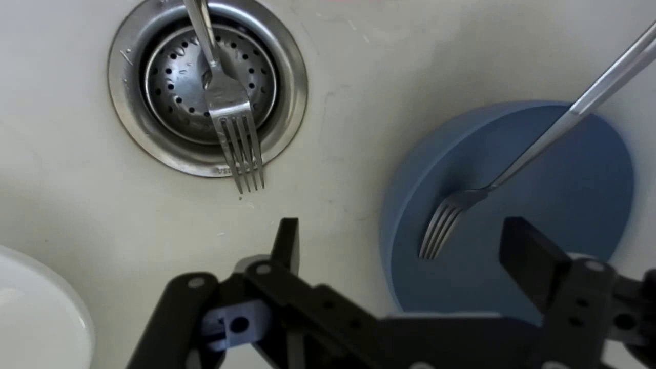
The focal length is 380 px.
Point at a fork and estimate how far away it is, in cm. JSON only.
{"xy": [226, 96], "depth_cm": 23.2}
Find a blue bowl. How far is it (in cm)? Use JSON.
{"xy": [570, 191], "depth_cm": 26.9}
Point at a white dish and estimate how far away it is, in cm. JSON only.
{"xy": [46, 326], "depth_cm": 21.5}
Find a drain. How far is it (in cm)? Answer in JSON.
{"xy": [158, 69], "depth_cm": 21.8}
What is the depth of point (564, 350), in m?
0.073
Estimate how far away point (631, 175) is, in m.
0.236
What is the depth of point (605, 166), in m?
0.243
